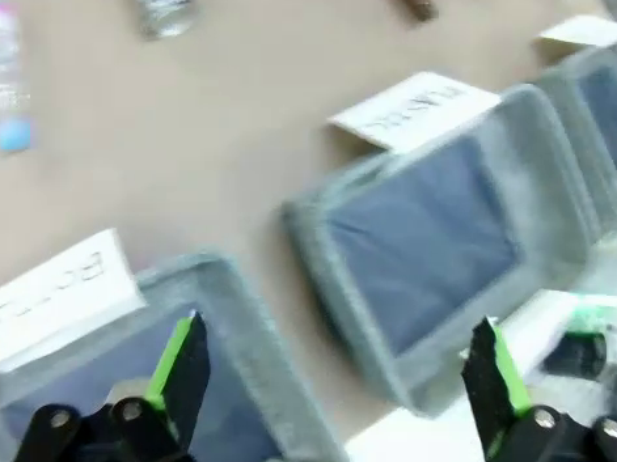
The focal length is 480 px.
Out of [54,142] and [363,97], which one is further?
[363,97]

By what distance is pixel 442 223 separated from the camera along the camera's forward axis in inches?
19.17

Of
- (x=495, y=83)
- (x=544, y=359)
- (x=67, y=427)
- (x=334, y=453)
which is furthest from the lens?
(x=544, y=359)

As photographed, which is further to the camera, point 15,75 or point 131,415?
point 15,75

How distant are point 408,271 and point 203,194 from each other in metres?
0.214

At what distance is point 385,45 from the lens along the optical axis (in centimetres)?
49.8

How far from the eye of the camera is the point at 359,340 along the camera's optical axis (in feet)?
1.244

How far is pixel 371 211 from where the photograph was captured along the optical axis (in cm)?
46.2

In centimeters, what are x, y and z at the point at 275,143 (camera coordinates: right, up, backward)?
(-3.1, 8.4, -44.8)

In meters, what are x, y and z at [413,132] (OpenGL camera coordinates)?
(0.088, 0.082, -0.386)

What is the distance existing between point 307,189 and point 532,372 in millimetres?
545

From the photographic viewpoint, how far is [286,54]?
1.509ft

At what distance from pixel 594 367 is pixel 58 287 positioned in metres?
0.753

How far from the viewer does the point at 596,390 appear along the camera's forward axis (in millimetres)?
754

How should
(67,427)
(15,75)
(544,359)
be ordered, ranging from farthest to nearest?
(544,359) > (15,75) > (67,427)

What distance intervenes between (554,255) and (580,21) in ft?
1.144

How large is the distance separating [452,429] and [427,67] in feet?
1.659

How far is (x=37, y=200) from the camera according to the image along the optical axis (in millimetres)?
372

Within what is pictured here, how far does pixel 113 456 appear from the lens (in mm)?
92

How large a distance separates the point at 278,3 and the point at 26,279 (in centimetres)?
36.7

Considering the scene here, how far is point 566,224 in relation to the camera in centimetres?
48.0

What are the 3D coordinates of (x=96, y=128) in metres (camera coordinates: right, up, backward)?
(-0.193, 0.092, -0.396)

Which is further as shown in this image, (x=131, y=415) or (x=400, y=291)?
(x=400, y=291)
